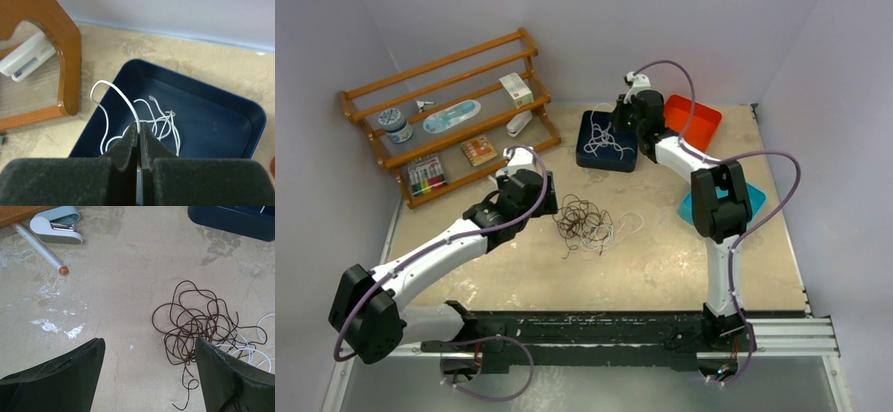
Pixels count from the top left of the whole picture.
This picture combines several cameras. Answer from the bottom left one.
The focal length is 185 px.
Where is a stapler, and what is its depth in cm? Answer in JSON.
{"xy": [57, 225], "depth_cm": 26.2}
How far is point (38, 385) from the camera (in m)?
0.066
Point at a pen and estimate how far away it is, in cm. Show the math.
Position in the image: (38, 246)
Edges: (14, 223), (66, 273)
Size in the image = √((66 - 14)² + (273 - 223)²) = 72 px
True size ≈ 9.9 cm
Distance from the camera = focal length · true size / size in the image = 185 · 9.9 / 72 = 25.4 cm
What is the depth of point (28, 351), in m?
0.258
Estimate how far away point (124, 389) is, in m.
0.277
